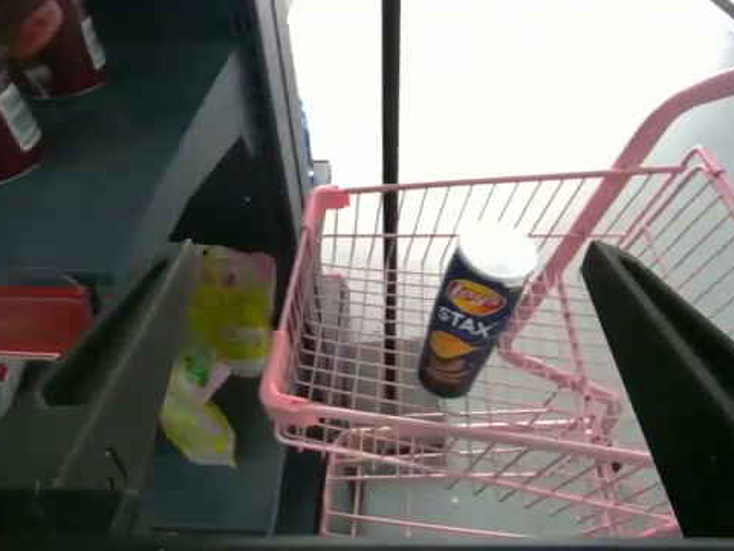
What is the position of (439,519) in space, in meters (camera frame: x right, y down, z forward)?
(0.142, 0.484, 0.998)

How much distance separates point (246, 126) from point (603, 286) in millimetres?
404

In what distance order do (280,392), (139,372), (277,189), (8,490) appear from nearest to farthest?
(8,490) < (139,372) < (280,392) < (277,189)

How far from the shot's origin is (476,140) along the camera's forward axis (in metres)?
2.006

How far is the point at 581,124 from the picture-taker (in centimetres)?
205.8

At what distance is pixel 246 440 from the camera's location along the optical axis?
0.608 metres

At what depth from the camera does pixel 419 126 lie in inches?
81.87

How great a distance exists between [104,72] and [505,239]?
346 mm

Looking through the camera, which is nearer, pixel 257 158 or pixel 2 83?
pixel 2 83

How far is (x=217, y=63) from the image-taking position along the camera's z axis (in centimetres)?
40.0

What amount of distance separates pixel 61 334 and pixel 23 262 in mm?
39

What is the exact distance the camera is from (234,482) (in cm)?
57.0

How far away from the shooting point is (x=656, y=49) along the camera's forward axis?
2.455 m

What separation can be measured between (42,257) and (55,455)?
21.1 cm

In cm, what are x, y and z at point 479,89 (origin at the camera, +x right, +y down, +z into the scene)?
(49.6, -82.5, 224.8)

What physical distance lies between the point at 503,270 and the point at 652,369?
0.325m

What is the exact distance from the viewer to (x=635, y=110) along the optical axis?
210.4cm

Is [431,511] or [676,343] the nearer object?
[676,343]

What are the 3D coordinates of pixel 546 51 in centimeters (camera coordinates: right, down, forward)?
(87.2, -109.2, 247.3)

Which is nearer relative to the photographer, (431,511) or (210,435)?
(210,435)

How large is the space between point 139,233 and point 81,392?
0.191 metres

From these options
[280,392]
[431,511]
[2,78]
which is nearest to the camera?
[2,78]

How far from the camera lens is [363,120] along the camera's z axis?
2.118m
